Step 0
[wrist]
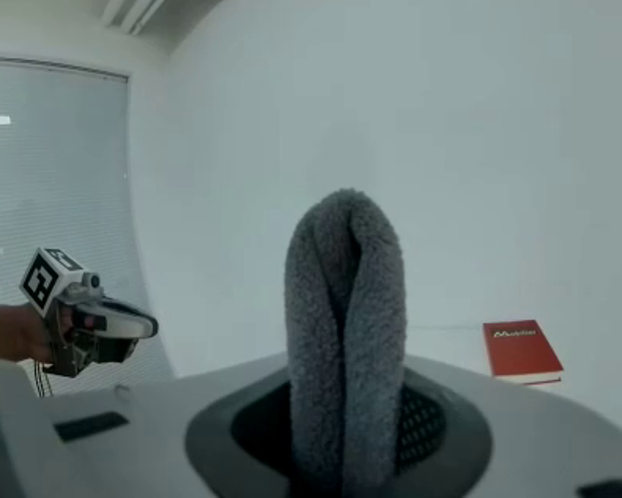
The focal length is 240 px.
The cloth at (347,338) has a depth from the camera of 7.1 cm.
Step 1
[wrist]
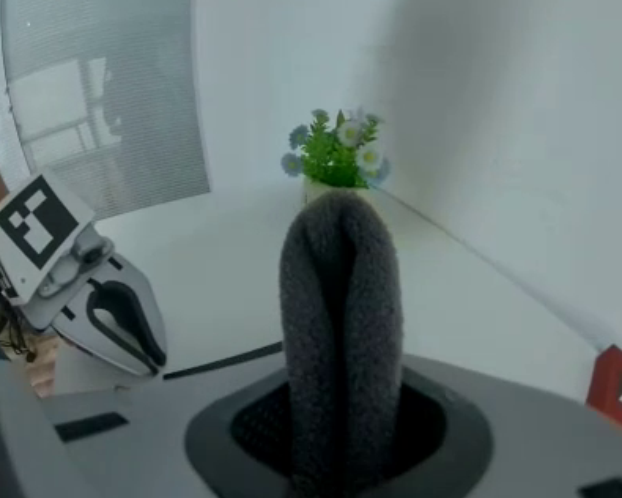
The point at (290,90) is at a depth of 75.2 cm.
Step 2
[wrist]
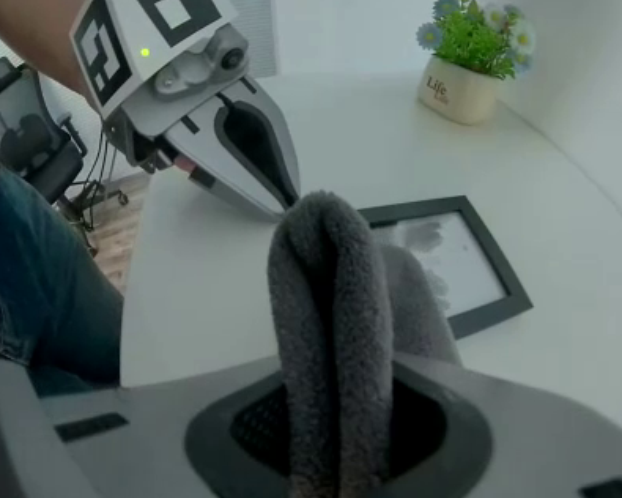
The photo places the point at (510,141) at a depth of 26.0 cm.
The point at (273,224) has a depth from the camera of 19.8 cm.
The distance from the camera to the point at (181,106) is 13.0 cm.
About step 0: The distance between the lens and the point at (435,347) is 64.2 cm.
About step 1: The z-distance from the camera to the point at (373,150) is 26.9 cm.
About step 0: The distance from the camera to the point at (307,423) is 7.3 cm.
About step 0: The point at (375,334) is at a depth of 6.7 cm.
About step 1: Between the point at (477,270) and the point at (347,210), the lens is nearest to the point at (347,210).
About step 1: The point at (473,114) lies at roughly 27.9 cm from the camera.
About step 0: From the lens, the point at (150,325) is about 27.9 cm away.
